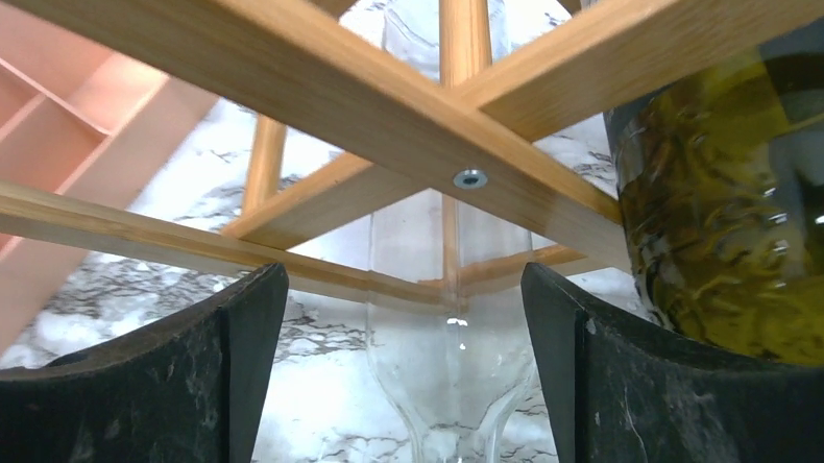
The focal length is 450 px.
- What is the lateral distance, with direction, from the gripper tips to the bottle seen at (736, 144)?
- Right by 6.6 cm
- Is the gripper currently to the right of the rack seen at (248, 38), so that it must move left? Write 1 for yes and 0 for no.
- 1
